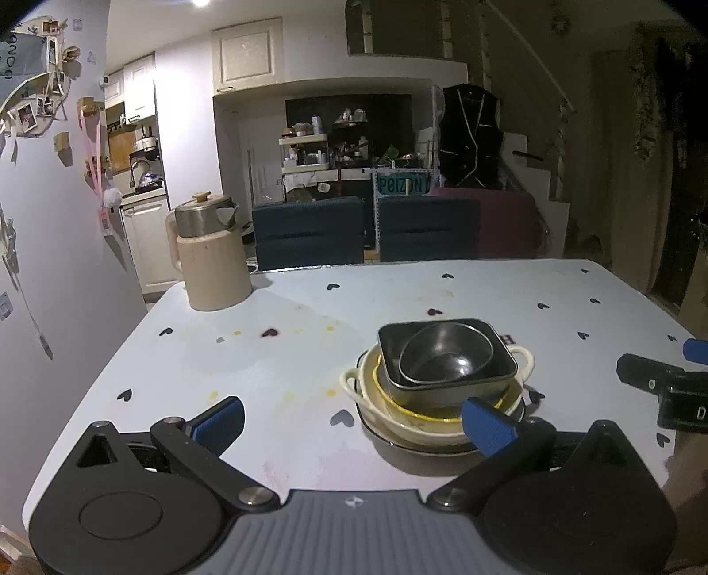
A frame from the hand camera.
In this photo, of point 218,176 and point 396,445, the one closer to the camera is point 396,445.
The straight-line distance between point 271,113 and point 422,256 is 6.3 ft.
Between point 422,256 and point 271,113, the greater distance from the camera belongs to point 271,113.
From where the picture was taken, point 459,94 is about 5.6 ft away.
